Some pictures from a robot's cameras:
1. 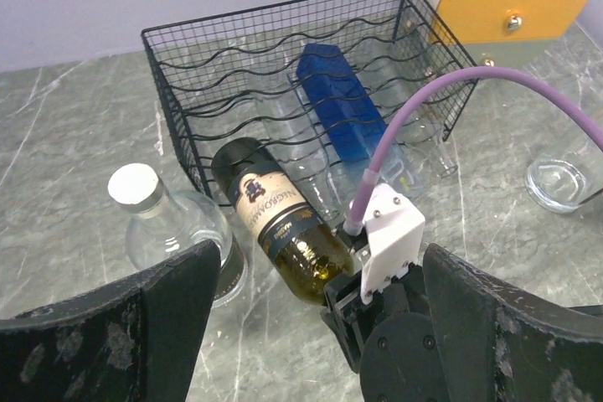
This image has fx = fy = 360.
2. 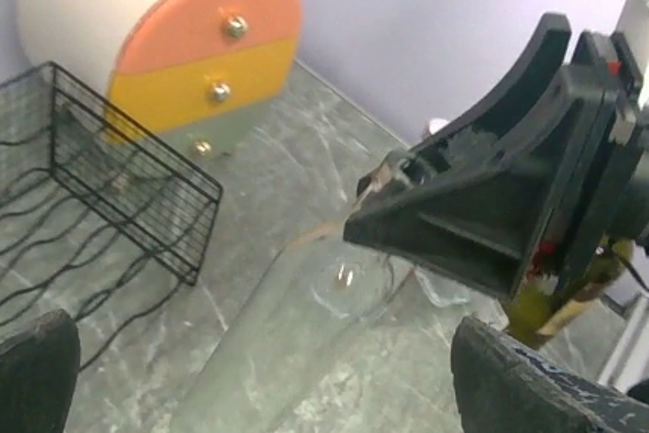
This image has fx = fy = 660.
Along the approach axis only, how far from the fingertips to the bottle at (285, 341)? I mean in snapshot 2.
0.107 m

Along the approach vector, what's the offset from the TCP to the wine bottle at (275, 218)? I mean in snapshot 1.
0.146 m

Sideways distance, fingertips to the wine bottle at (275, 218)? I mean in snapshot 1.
left: 0.059 m

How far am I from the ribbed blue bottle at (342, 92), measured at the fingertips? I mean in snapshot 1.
0.402 m

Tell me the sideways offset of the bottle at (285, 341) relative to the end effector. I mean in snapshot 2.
right: 0.003 m

